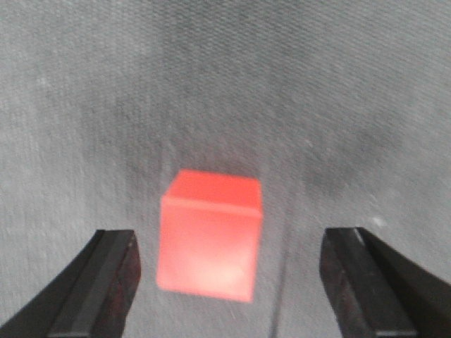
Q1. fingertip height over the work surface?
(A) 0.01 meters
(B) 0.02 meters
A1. B

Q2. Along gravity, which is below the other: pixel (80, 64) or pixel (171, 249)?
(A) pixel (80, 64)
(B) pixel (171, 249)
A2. A

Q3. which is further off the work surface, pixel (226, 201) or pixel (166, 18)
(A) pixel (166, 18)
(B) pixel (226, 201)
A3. B

